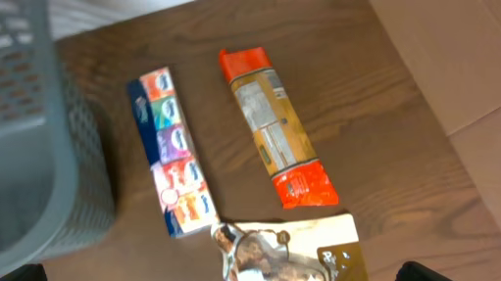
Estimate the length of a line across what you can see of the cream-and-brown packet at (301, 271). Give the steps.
Actual size ≈ 20.7 cm
Endpoints: (224, 277), (364, 267)
Apparent size = √((364 - 224)² + (277 - 267)²) = 140 px
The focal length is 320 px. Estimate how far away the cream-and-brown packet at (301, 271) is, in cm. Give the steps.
Depth = focal length · actual size / apparent size = 320 · 20.7 / 140 = 47.3 cm
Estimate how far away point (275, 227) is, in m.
0.503
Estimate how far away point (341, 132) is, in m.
0.553
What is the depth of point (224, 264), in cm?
47.0
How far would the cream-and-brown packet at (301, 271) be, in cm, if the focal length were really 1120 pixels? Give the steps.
Depth = focal length · actual size / apparent size = 1120 · 20.7 / 140 = 165.6 cm
